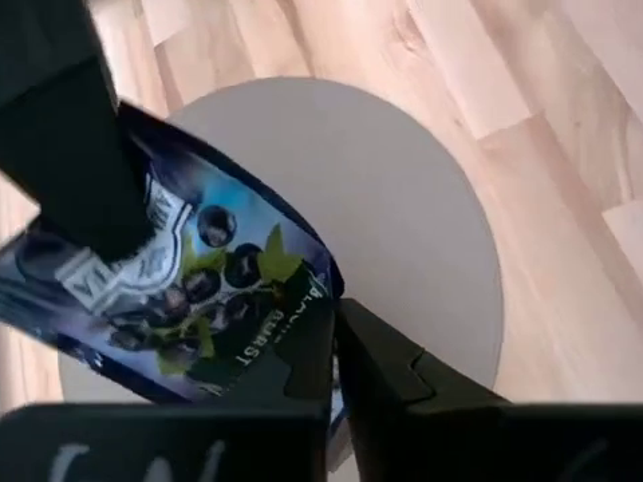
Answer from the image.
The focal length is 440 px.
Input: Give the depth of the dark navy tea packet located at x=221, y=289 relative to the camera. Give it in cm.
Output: ~9.6 centimetres
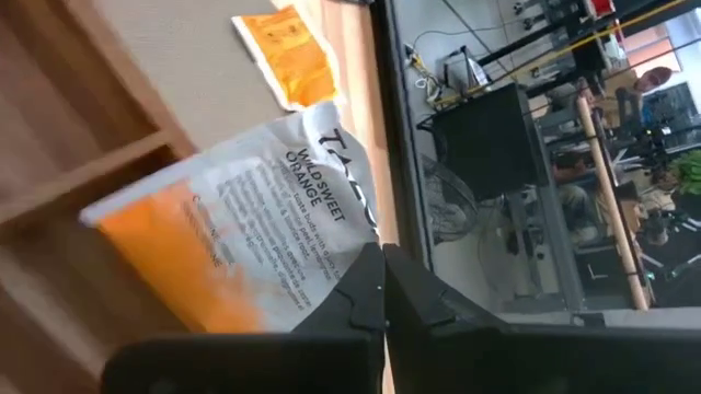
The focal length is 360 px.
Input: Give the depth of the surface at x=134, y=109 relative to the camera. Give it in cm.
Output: ~11.1 centimetres
